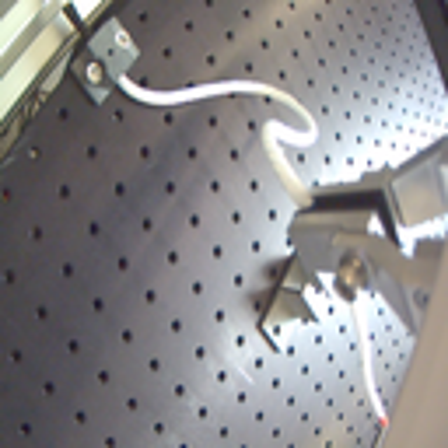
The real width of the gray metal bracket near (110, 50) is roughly 35 mm.
